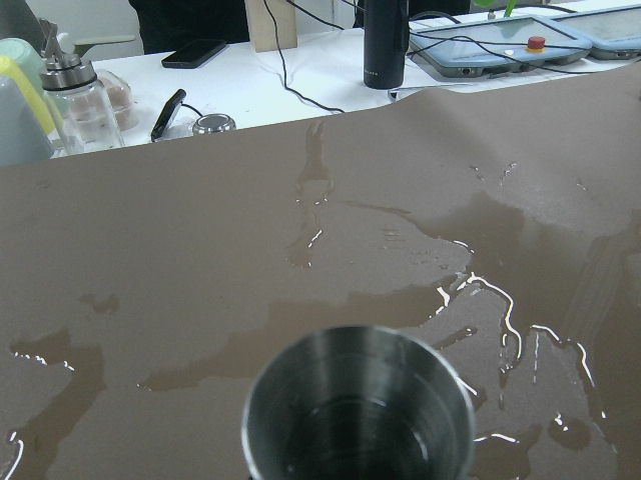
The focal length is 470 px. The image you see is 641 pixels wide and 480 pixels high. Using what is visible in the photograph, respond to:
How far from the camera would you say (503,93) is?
1.662 feet

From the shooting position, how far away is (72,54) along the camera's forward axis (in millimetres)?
463

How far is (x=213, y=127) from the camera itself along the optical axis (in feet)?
1.973

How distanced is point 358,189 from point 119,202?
0.192m

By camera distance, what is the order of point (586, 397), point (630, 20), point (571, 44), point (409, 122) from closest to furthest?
1. point (586, 397)
2. point (409, 122)
3. point (571, 44)
4. point (630, 20)

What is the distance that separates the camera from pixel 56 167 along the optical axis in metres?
0.424

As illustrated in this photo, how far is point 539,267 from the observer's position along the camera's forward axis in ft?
0.962

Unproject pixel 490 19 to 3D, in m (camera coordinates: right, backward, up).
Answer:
(0.405, -1.112, 0.535)

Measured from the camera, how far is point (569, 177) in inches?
14.60

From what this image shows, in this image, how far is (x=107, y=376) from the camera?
0.244 meters

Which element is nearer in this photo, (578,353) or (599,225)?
(578,353)

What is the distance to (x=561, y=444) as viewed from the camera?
0.205 metres

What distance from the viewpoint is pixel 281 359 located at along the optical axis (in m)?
0.108

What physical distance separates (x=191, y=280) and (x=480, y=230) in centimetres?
19.8

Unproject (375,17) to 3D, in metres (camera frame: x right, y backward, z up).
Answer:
(0.086, -0.744, 0.360)

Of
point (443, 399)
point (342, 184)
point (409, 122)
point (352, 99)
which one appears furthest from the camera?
point (352, 99)

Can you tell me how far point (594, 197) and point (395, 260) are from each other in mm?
169

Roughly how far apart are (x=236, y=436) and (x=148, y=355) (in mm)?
73

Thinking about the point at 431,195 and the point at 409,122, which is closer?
the point at 431,195

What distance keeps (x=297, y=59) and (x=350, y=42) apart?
0.494 feet

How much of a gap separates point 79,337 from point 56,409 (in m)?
0.046

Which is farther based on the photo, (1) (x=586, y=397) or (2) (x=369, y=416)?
(1) (x=586, y=397)

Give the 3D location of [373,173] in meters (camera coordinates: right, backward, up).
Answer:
(0.044, -0.391, 0.058)
